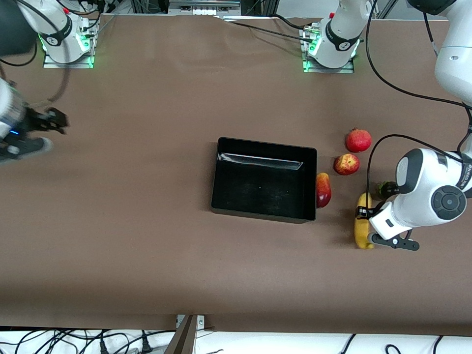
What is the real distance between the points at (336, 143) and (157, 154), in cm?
64.2
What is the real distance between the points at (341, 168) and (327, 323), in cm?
49.7
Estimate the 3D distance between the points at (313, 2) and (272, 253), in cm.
199.3
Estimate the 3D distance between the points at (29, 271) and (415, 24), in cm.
172.8
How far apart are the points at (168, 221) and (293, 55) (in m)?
0.823
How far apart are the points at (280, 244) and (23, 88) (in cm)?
110.0
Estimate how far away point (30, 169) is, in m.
1.121
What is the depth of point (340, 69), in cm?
125.7
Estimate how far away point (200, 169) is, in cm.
112.4
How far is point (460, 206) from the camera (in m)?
0.641
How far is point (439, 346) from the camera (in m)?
0.943
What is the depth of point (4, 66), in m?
1.260
